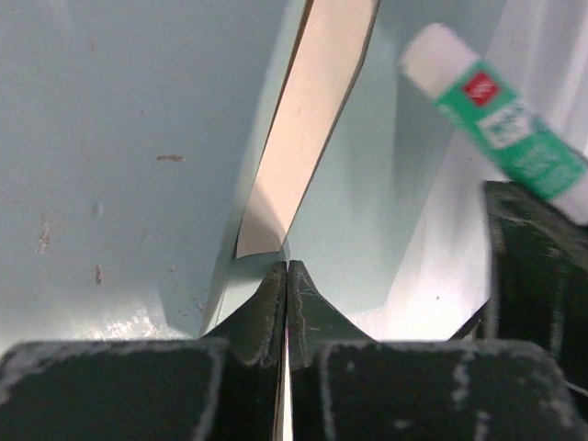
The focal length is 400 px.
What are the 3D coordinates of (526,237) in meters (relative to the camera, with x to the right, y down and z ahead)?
(0.082, 0.006, 0.138)

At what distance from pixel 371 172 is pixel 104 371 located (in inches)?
5.88

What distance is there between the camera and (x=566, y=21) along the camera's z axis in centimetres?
23.6

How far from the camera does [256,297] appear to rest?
0.106 m

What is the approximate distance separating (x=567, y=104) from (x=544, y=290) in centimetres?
21.3

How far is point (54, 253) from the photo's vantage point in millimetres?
98

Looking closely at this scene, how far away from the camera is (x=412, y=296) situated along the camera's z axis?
0.810 feet

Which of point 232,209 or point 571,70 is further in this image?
point 571,70

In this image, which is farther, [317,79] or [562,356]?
[562,356]

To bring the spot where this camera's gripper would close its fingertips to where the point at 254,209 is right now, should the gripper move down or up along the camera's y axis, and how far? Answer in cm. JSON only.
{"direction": "up", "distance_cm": 2.3}

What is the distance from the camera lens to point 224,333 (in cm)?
8.1

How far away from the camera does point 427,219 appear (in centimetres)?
21.9

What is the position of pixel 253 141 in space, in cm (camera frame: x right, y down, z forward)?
(-1.3, -2.5, 12.4)

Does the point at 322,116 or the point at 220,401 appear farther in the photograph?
the point at 322,116

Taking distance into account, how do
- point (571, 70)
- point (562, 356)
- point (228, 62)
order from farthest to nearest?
point (571, 70) → point (562, 356) → point (228, 62)

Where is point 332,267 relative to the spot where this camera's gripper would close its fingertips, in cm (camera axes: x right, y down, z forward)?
(2.0, 0.2, 2.9)

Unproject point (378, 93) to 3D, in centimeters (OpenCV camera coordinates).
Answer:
(3.2, -4.9, 15.3)

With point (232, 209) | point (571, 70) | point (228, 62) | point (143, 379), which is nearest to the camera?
point (143, 379)

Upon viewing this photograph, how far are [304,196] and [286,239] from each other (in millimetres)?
18

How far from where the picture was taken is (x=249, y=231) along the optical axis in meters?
0.138

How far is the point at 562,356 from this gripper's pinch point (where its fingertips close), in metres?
0.112

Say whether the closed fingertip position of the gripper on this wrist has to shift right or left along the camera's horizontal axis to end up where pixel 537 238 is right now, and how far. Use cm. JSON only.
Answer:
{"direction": "right", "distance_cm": 8.7}

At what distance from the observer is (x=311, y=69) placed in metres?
0.128

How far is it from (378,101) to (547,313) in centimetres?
10.6

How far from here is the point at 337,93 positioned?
139 millimetres

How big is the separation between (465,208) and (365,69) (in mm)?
139
